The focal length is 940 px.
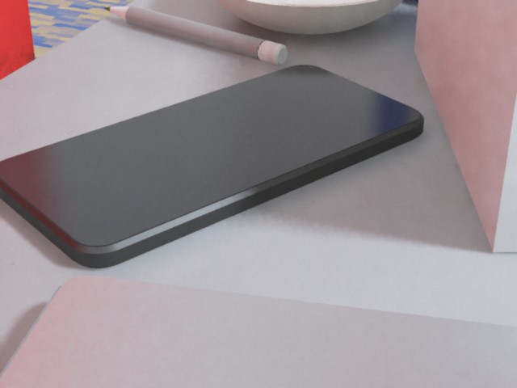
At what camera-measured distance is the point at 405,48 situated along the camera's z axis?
463mm

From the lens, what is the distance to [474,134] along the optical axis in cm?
33.0

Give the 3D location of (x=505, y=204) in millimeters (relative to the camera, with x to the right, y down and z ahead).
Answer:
(78, 3, 296)

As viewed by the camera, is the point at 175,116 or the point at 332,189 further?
the point at 175,116

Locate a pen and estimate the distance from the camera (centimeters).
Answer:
(203, 34), 46.0 centimeters

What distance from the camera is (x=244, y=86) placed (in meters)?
0.402

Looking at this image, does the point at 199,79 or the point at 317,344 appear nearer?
the point at 317,344

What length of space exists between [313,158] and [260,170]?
0.070 ft

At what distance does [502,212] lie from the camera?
29.7 centimetres

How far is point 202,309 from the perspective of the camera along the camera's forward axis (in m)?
0.260

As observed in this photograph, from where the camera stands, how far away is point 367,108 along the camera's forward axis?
38.2 centimetres

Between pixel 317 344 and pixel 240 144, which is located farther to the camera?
pixel 240 144

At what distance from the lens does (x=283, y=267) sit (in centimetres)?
29.9

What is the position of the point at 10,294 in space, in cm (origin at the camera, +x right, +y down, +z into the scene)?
(-7.6, 3.1, 28.6)

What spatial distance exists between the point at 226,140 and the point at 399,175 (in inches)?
2.62

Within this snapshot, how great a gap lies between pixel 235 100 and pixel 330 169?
0.205 feet

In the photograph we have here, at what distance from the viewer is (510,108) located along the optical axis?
0.931 feet

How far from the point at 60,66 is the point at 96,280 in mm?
197
